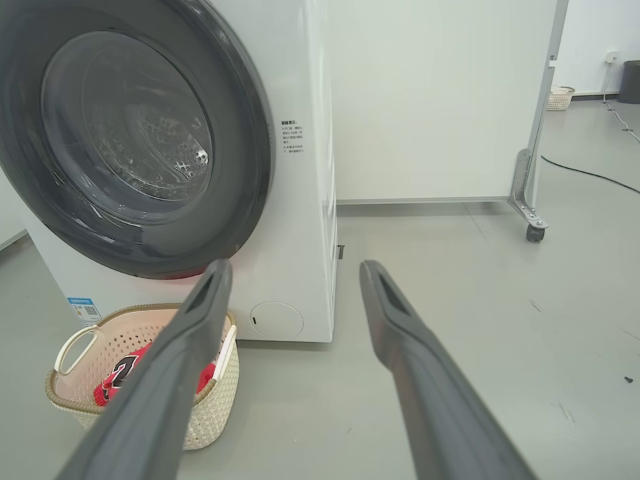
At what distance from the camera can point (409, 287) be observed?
33.45 inches

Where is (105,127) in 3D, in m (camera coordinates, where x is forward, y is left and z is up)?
(0.508, 0.350, 0.185)

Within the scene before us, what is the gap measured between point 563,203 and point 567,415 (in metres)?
0.90

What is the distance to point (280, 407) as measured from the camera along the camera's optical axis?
22.26 inches

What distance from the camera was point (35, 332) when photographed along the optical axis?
76.1cm

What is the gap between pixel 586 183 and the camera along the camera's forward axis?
1.34 meters

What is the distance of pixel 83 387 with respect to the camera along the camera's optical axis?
1.658 feet

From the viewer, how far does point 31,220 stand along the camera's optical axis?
0.57 m

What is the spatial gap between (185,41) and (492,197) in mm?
1028

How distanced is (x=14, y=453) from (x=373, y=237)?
3.343 feet

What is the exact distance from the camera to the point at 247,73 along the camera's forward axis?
416 mm

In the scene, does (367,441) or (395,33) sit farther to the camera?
(395,33)

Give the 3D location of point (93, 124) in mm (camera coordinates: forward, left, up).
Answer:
(507, 369, 191)

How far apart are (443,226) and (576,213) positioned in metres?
0.43

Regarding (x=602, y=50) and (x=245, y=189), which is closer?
(x=245, y=189)

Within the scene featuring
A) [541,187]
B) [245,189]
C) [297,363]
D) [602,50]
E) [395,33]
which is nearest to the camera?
[245,189]

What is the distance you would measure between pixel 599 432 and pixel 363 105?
0.93m

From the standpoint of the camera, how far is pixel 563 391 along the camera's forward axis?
0.57 metres

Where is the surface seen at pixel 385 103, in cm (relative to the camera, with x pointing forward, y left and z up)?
(103.3, -19.2, 40.4)

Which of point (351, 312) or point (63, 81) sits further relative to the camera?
point (351, 312)

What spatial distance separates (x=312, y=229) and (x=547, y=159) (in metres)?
1.51

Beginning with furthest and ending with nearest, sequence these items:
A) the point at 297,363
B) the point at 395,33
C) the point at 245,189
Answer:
the point at 395,33
the point at 297,363
the point at 245,189

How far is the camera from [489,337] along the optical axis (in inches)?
27.18
